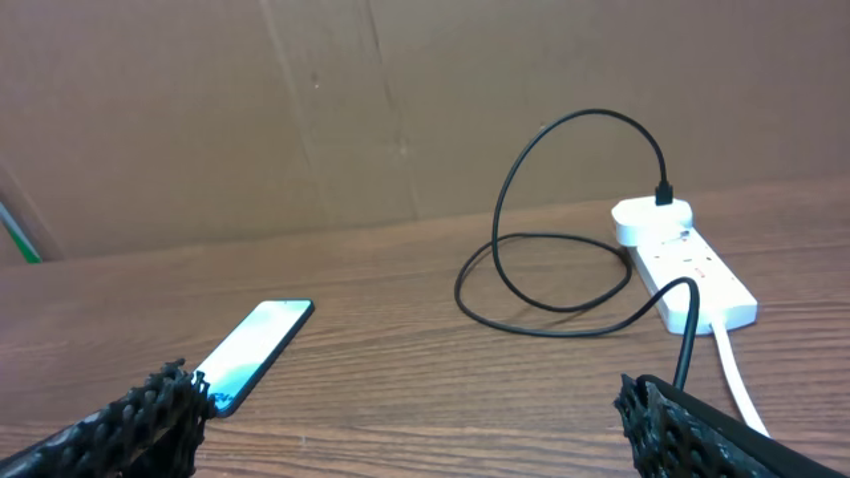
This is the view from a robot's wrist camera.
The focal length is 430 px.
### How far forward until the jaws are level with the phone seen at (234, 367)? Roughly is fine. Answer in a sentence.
Moving straight along its axis, the tool tip reaches the level of the phone seen at (234, 367) after 25 cm.

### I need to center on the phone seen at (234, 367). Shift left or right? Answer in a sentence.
Relative to my fingers, the phone seen at (234, 367) is on my left.

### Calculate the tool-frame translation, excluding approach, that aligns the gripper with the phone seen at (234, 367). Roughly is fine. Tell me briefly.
You'd move 18 cm left and 21 cm down.

